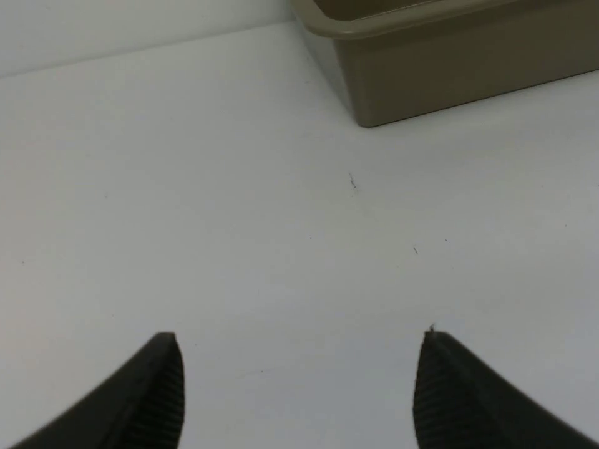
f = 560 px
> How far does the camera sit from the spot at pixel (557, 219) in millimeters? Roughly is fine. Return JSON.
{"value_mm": 328}
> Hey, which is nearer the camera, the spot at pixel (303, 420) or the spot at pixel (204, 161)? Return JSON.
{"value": "spot at pixel (303, 420)"}
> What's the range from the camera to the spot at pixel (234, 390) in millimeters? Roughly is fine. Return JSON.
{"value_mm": 262}
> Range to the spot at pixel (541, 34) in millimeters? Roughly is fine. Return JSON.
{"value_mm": 363}
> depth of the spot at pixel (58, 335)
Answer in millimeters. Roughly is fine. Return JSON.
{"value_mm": 292}
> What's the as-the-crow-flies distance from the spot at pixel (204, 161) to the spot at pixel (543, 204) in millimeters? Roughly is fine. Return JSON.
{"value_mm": 220}
